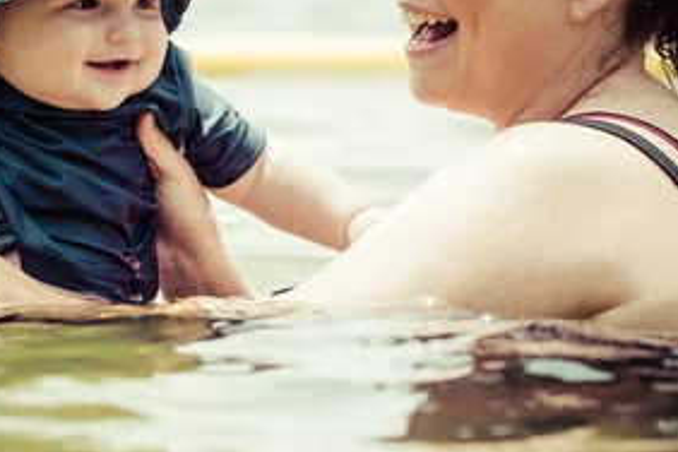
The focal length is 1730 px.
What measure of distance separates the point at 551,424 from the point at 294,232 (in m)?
1.48

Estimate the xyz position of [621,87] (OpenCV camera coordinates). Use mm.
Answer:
(530, -260, 3308)

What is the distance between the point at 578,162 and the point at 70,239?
109 cm

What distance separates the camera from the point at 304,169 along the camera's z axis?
12.7ft

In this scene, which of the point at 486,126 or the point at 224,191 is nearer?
the point at 224,191

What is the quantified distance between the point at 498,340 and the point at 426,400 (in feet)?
1.08

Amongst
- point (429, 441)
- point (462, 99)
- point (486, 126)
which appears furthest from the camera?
point (486, 126)

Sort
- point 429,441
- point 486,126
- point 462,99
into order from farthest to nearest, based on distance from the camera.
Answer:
point 486,126 → point 462,99 → point 429,441

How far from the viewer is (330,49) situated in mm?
9163

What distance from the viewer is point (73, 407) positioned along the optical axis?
2589 mm

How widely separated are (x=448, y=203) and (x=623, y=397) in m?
0.53

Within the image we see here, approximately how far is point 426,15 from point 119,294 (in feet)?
2.79

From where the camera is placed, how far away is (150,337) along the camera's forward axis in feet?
10.1

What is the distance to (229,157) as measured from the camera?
12.4 ft

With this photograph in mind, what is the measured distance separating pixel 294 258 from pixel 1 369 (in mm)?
2041

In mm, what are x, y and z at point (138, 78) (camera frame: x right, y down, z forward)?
(-403, -298, 3463)

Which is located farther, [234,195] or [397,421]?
[234,195]

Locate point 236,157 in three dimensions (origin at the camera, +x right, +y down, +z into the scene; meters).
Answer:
(-0.22, -0.15, 3.80)

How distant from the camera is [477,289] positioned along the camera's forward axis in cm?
308

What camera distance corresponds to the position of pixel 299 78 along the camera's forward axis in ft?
29.3

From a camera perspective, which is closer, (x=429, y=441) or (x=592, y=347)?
(x=429, y=441)

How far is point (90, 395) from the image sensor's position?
105 inches

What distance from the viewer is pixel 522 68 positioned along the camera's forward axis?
341 cm
